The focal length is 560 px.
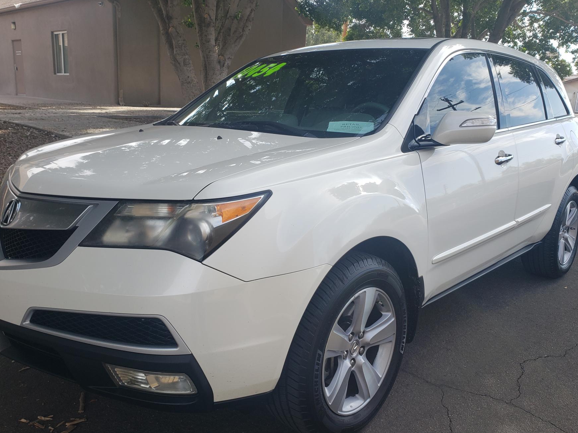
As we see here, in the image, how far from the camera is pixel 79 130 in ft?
32.2

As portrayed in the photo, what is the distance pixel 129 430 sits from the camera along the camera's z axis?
8.58ft

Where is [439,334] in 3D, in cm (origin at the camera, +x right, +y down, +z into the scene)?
(101, 79, 378)

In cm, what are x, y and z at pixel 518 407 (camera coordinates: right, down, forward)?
(119, 100, 292)

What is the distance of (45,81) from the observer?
21.4 metres

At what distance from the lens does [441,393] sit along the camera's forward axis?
3040 millimetres

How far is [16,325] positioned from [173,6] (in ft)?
27.3

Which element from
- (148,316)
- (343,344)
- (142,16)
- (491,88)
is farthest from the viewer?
(142,16)

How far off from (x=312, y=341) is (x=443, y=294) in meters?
1.34

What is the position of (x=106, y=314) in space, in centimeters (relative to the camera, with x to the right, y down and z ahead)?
(-64, 35, 197)

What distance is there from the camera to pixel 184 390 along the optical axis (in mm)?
2056

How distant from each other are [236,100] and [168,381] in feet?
6.94

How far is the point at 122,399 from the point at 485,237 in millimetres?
2330

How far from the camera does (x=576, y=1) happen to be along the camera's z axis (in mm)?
15779

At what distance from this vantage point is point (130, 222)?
6.76 feet

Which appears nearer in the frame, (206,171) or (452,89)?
(206,171)

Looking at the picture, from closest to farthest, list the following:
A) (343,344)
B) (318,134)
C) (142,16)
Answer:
(343,344)
(318,134)
(142,16)

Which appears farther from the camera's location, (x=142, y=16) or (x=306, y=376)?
(x=142, y=16)

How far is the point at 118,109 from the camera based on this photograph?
17.0m

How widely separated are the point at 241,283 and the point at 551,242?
3415 millimetres

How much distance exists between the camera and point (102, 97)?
19311 millimetres

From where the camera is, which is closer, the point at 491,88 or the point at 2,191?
the point at 2,191

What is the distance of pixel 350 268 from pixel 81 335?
1.09m
